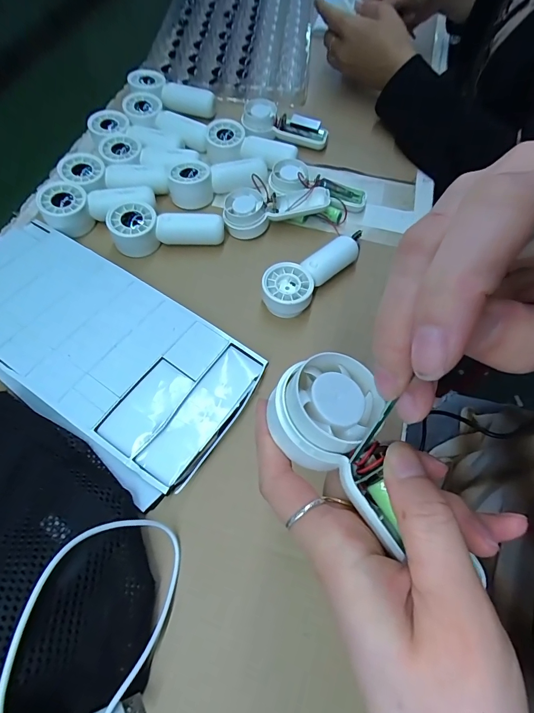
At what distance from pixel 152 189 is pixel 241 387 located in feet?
0.802

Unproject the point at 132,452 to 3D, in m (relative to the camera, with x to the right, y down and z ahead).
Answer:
(-0.101, 0.072, 0.273)

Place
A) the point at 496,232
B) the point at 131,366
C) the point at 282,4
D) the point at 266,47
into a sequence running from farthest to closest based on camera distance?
the point at 282,4 → the point at 266,47 → the point at 131,366 → the point at 496,232

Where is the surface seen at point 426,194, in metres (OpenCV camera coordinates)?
(0.194, -0.197, 0.442)

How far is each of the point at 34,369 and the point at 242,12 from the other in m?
0.669

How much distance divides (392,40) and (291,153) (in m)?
0.190

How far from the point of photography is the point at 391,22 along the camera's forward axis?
0.434m

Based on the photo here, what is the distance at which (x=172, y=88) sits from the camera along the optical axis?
46.5 centimetres

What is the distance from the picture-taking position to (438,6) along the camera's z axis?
0.519 meters

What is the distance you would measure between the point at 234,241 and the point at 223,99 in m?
0.255

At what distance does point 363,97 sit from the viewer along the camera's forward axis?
1.662 feet

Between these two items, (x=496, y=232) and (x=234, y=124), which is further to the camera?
(x=234, y=124)

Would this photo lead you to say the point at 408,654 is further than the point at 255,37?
No

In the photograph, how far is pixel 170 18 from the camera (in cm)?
58.2

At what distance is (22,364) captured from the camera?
0.959ft

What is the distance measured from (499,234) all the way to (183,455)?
0.823ft

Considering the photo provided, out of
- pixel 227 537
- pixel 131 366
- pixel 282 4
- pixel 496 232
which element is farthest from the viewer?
pixel 282 4

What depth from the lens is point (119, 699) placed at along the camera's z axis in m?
0.200

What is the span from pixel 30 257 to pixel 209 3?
1.868ft

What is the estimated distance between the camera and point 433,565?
11.3 centimetres

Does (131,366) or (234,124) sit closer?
(131,366)

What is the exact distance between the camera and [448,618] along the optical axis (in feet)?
0.346

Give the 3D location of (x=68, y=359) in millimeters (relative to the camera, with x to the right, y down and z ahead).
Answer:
(-162, 3, 297)
